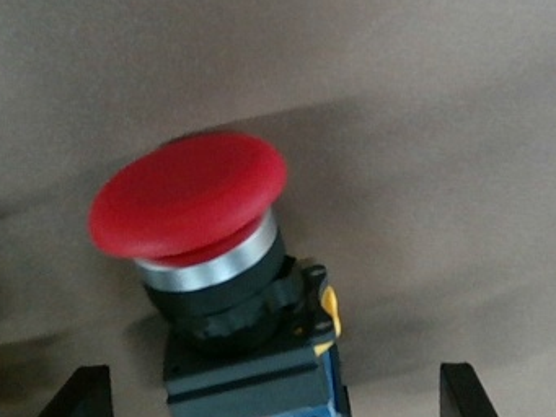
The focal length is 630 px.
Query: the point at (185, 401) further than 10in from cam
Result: No.
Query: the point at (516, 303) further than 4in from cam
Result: Yes.
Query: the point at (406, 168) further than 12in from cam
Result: No.
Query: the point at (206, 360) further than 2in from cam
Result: Yes.
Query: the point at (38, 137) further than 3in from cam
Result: Yes.
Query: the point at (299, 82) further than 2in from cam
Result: Yes.
